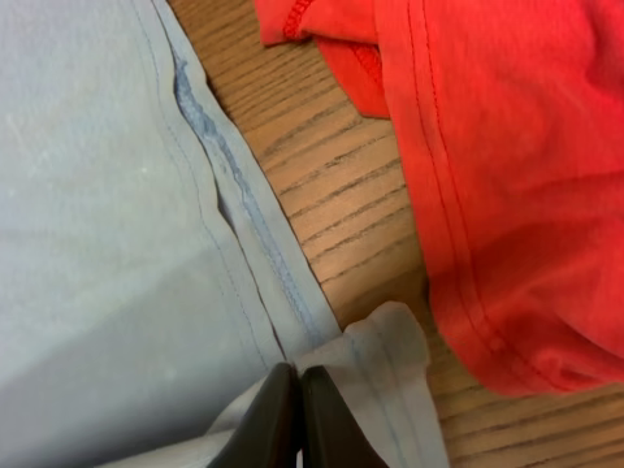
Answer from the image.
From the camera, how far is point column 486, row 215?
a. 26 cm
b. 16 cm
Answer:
b.
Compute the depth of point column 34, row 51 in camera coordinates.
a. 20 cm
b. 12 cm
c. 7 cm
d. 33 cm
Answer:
a.
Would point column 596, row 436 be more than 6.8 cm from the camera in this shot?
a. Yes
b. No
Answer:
a.
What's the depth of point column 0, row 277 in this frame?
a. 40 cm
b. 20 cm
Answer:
b.
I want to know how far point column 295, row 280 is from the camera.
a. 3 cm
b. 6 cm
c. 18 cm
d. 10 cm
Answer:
c.
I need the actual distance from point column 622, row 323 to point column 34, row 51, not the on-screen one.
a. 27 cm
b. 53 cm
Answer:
a.
